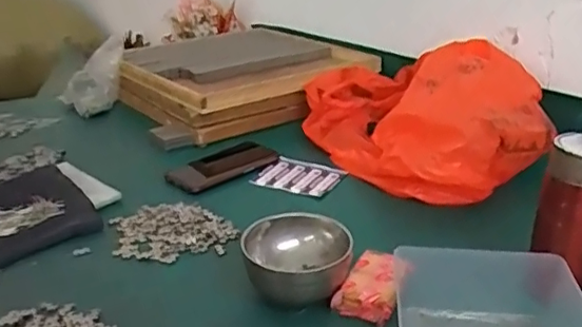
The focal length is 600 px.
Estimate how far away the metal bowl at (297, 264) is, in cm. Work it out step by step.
Edge pixels: (240, 245), (353, 245)
True size ≈ 11.4 cm
Size in pixels = 353 − 240 = 113 px
Depth = focal length × true size ÷ size in pixels = 600 × 11.4 ÷ 113 = 60.5 cm
